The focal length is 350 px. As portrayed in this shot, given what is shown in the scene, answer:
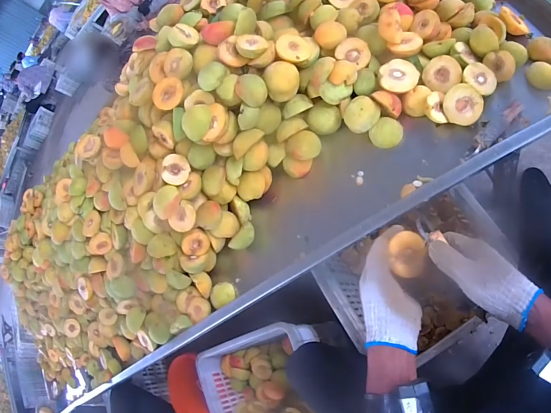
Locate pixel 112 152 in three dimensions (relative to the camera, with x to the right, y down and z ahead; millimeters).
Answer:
(-386, -127, 734)

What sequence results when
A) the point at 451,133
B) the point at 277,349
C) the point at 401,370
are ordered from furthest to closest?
the point at 277,349, the point at 451,133, the point at 401,370

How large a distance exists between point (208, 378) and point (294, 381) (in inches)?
17.65

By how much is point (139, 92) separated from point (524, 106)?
73.1 cm

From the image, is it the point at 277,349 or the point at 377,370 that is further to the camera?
the point at 277,349

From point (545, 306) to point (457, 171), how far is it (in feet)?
0.780

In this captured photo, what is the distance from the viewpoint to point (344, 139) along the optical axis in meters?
0.653

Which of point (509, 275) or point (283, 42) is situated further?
point (283, 42)

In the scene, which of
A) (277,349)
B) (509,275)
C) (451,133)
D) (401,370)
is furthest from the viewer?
(277,349)

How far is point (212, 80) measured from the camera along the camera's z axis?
0.584 meters

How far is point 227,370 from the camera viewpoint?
0.967 meters

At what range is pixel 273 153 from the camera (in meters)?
0.687

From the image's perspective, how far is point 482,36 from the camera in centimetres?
46.6

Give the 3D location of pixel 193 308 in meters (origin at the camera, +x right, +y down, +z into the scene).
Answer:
(-0.192, 0.213, 0.731)

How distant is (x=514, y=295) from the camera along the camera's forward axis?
0.968ft

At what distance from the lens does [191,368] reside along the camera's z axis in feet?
3.234

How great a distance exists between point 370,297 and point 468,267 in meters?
0.120

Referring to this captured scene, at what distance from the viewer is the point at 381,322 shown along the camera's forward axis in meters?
0.367

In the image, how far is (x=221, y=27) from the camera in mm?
590

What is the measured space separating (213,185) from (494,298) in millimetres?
537

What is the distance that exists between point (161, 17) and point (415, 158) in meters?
0.638

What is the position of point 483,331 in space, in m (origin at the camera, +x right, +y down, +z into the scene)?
(0.525, 0.326, 0.733)
